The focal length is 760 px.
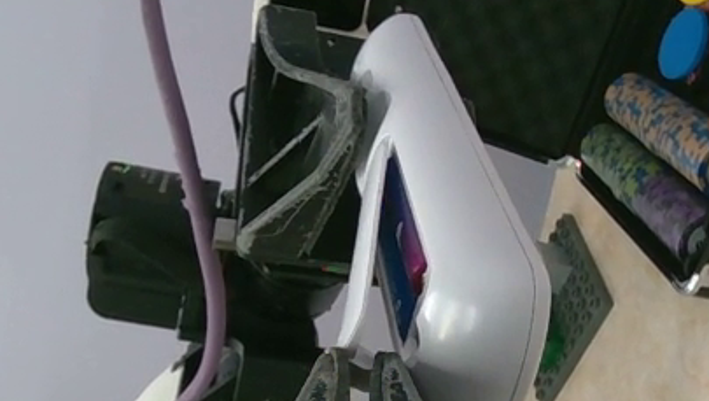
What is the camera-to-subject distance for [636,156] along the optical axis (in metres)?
0.54

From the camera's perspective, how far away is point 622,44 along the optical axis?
0.60 m

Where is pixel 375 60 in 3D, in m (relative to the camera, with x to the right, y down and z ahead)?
(0.006, -0.039, 0.218)

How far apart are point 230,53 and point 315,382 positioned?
65.7 centimetres

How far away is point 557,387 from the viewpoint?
0.65 m

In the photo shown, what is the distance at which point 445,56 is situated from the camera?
651 mm

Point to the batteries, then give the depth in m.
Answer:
[403, 251], 0.158 m

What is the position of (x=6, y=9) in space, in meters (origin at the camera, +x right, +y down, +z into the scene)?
(-0.315, -0.172, 0.712)

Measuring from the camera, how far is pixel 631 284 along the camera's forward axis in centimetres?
57.8

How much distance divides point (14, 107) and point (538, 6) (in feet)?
1.57

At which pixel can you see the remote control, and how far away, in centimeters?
[457, 223], 14.1 centimeters

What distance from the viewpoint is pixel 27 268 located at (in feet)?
2.42

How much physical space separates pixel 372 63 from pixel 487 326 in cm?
11.0

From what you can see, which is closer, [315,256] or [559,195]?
[315,256]

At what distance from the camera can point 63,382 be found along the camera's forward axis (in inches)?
29.76

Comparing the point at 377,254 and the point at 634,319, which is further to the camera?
the point at 634,319

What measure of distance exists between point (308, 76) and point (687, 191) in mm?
328

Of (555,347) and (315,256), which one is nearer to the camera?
(315,256)

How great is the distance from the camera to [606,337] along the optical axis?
1.953ft
